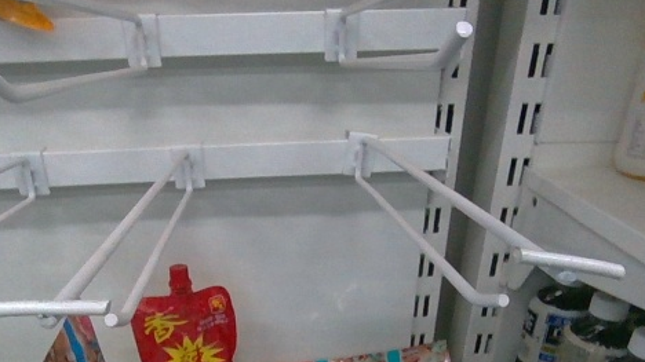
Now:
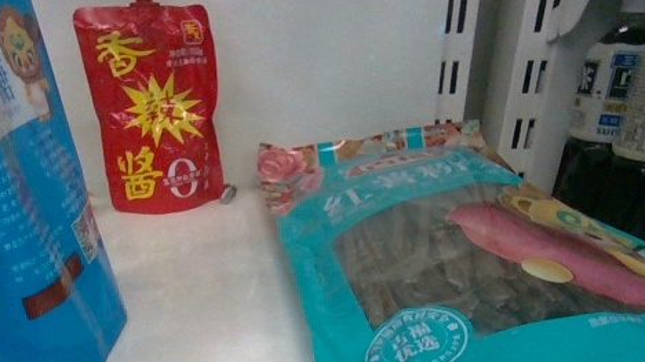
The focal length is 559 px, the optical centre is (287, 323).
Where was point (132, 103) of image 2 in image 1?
[171, 358]
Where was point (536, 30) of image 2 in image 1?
[491, 275]
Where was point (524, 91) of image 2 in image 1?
[483, 315]
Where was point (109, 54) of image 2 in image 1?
[153, 327]
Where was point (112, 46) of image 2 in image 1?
[156, 321]
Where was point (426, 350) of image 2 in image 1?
out of view
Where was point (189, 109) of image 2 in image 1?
[214, 355]
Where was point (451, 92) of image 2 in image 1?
[424, 315]
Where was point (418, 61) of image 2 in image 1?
[396, 299]
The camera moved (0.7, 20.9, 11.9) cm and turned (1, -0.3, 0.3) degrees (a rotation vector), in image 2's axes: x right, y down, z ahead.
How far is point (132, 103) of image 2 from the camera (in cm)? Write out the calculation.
Match in image 1: (171, 358)
Lens distortion: small
With the camera's turn undone = (171, 358) rotated by (-1, 0.3, -0.3) degrees = (174, 368)
Disparity in y = 368 - 103 = 265 px
Pixels from centre = 368 - 323 = 45 px
Depth = (focal length * move down - pixels from centre * move ahead) / disparity = (559 * 20.9 - 45 * 11.9) / 265 = (11683.1 - 535.5) / 265 = 11147.6 / 265 = 42.1 cm
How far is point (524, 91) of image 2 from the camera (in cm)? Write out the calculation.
Match in image 1: (483, 315)
Lens distortion: small
With the camera's turn undone = (483, 315) rotated by (-1, 0.3, -0.3) degrees = (486, 324)
Disparity in y = 324 - 91 = 233 px
Pixels from centre = 324 - 323 = 1 px
Depth = (focal length * move down - pixels from centre * move ahead) / disparity = (559 * 20.9 - 1 * 11.9) / 233 = (11683.1 - 11.9) / 233 = 11671.2 / 233 = 50.1 cm
